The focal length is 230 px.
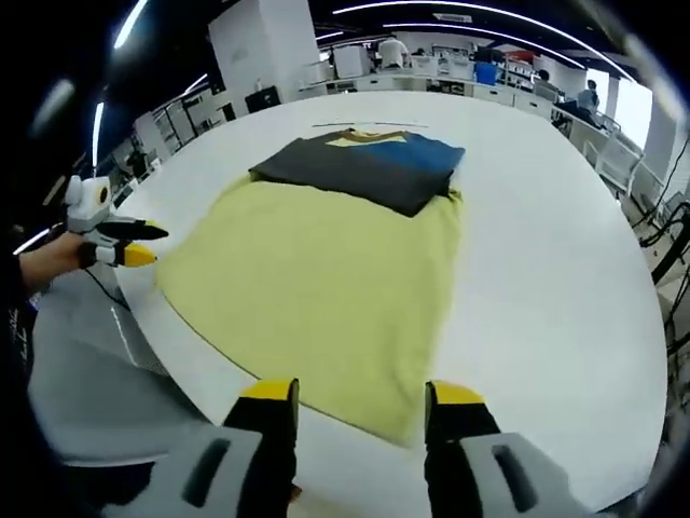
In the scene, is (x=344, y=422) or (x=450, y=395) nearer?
(x=450, y=395)

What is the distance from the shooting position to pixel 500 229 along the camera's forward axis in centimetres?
18.9

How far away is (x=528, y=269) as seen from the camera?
0.519 ft

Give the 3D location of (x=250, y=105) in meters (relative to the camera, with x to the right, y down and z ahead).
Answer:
(-1.282, -2.052, 1.929)

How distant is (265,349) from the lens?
152 mm

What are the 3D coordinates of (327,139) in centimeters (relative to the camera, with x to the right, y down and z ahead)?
(-5.9, -26.4, 38.0)

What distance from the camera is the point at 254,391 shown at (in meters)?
0.09

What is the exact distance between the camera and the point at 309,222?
0.23 m

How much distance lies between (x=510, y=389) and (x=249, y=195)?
0.37 m

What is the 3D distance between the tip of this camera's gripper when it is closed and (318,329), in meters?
0.05

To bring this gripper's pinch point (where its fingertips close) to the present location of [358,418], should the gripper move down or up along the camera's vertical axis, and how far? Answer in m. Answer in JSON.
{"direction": "down", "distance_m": 0.029}

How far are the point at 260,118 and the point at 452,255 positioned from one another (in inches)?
44.21

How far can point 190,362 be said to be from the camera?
151 mm

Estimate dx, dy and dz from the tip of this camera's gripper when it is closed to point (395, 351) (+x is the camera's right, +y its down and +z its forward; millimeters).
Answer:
(13, -7, 11)

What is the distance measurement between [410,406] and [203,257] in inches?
10.48

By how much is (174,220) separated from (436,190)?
1.474 feet

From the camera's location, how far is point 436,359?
0.13 m

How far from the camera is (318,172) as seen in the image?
295 mm

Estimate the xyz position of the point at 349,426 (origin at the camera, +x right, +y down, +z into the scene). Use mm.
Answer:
(-5, 90, 114)

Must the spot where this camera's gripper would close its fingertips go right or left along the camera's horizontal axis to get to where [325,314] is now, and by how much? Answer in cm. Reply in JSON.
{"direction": "left", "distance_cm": 3.5}

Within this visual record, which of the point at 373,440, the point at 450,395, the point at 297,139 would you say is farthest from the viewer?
the point at 297,139

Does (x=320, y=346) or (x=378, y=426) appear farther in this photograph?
(x=320, y=346)

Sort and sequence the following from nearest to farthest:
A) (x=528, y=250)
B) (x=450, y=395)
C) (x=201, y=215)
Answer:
(x=450, y=395)
(x=528, y=250)
(x=201, y=215)

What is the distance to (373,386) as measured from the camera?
5.01 inches

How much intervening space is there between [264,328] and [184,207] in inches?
14.75

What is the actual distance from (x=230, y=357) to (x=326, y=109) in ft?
2.60

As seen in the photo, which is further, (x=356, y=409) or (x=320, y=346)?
(x=320, y=346)
